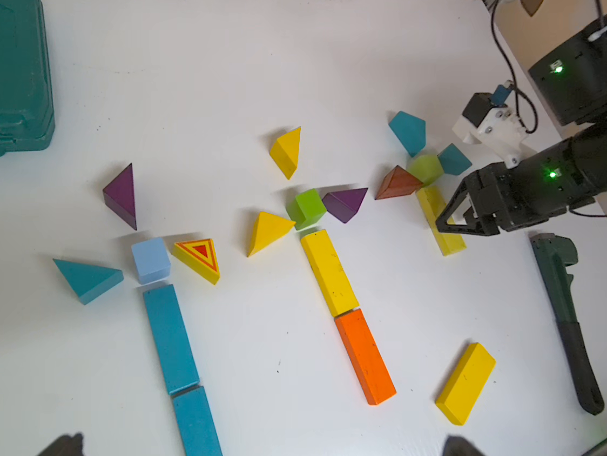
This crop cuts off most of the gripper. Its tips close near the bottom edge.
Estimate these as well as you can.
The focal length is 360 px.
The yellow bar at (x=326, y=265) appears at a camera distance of 0.40 metres.
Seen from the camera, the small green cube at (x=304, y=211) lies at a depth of 0.40 metres.
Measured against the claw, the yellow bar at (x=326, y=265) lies right.
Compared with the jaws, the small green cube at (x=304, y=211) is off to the right.
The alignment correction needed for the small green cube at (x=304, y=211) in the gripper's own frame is 0.05 metres right and 0.06 metres down.
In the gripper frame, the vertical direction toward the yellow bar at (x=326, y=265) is down.
